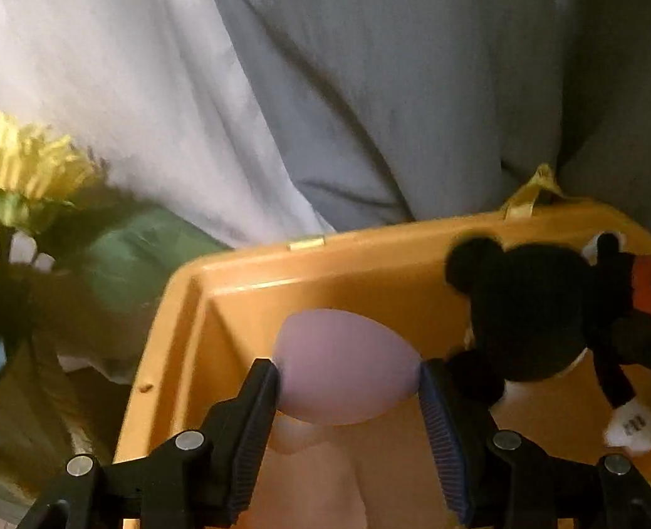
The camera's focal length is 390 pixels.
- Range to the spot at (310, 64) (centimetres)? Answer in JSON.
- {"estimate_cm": 20.3}
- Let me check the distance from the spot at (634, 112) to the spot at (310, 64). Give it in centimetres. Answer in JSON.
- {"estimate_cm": 19.6}
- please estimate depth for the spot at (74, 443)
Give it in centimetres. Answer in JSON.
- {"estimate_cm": 16.5}
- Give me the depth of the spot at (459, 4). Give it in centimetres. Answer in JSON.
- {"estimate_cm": 14.6}
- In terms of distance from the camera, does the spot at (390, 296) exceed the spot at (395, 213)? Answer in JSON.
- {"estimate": false}
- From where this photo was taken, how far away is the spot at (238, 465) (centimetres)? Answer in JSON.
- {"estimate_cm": 7.2}
